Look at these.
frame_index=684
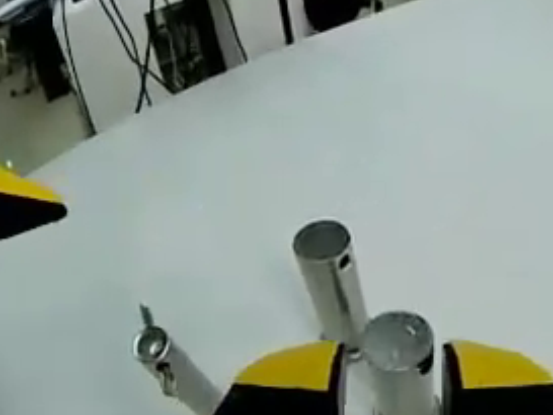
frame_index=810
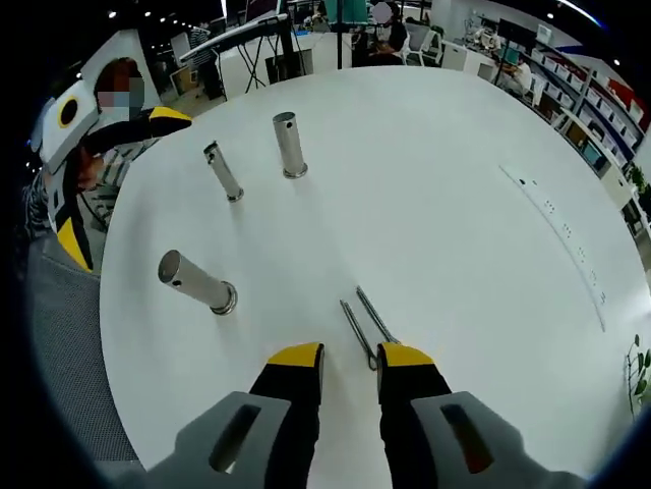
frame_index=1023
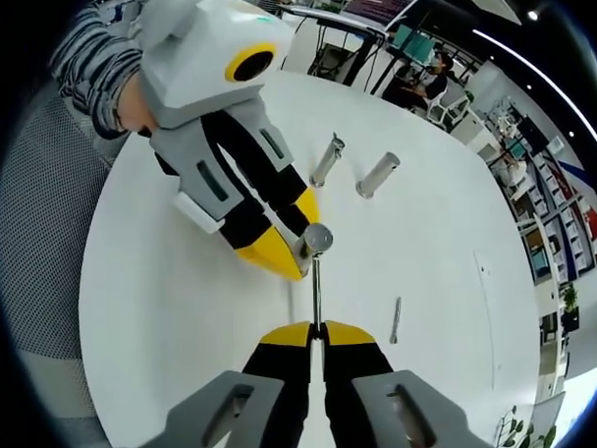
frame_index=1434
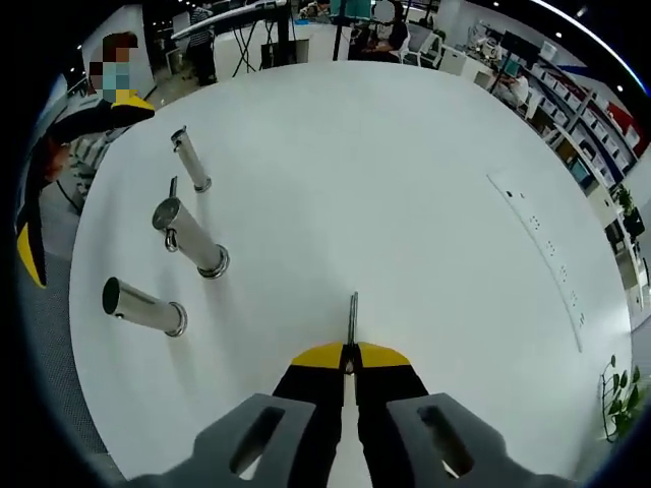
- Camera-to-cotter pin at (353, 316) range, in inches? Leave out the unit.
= 5
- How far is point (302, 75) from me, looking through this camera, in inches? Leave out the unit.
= 12
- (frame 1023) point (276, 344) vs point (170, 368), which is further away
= point (170, 368)
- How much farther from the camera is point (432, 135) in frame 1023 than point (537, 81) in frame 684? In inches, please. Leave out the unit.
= 6
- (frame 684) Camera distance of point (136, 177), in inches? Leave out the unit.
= 13
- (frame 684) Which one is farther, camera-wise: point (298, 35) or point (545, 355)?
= point (298, 35)
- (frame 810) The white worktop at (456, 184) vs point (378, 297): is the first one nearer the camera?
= No
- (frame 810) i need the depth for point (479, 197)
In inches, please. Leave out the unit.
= 7
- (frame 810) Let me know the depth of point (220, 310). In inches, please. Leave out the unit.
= 5
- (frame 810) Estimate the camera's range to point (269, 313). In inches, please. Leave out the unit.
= 6
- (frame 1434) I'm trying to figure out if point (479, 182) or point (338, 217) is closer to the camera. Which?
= point (338, 217)
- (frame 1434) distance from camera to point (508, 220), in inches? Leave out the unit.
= 8
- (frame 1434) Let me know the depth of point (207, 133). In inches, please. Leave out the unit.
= 8
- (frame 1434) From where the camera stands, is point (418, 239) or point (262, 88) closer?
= point (418, 239)
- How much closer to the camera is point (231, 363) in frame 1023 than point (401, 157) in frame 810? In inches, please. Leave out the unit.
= 3
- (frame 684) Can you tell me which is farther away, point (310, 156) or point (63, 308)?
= point (310, 156)
